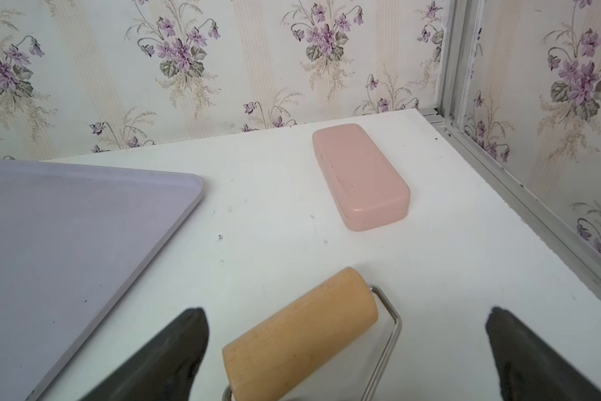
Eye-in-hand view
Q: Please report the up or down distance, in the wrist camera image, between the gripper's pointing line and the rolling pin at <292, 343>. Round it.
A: Down 9 centimeters.
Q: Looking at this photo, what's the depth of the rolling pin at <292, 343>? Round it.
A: ~18 centimeters.
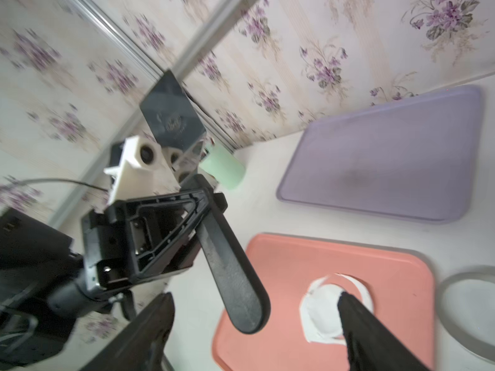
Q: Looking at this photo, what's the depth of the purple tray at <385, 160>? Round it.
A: ~43 centimeters.
